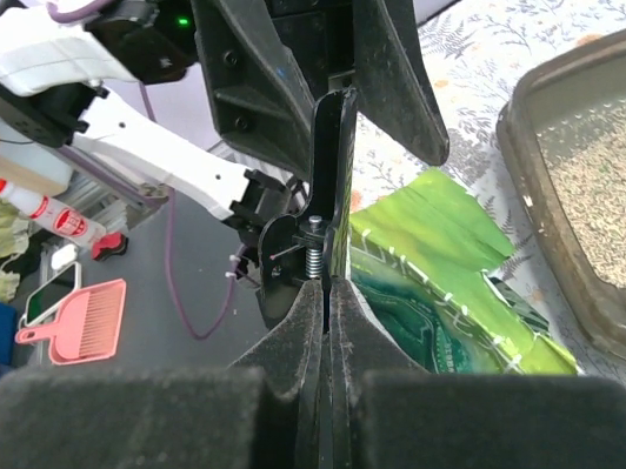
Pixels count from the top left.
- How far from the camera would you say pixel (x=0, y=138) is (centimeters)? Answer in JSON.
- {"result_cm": 94.7}
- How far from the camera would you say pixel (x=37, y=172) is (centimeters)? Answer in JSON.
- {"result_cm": 98.3}
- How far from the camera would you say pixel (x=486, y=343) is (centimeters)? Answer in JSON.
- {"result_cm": 35.4}
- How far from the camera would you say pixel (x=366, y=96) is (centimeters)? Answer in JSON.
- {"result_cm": 22.3}
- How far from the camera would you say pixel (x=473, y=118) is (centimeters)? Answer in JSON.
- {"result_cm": 65.7}
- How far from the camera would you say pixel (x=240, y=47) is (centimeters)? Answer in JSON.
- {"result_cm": 19.9}
